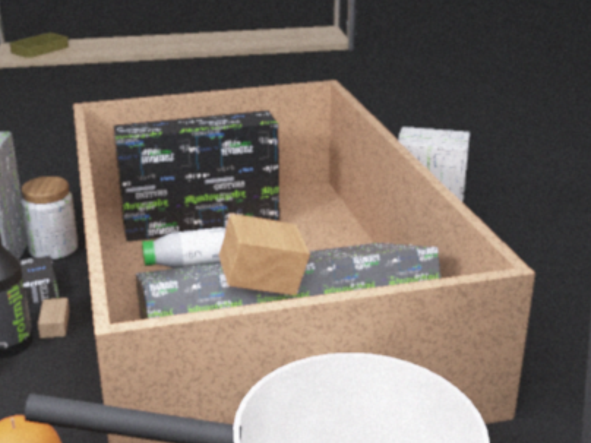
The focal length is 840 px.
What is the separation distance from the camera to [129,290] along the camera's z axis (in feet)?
3.525

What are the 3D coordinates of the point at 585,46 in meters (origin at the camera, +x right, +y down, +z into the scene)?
(0.702, -0.426, 2.082)

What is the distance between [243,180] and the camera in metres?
1.192

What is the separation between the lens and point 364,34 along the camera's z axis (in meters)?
2.197

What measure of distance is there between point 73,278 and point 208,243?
22.1 centimetres

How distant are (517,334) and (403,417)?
0.138 meters

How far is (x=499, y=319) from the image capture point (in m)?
0.805

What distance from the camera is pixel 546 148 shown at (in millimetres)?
1504

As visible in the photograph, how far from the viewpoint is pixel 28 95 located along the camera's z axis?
177.1 cm

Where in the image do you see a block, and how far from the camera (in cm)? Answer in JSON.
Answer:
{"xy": [264, 255], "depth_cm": 82.4}

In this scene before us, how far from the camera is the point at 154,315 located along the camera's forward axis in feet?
2.726

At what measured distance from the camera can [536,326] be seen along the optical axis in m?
1.015

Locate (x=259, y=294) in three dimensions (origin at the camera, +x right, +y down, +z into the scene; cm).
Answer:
(-3.7, 7.4, 85.6)
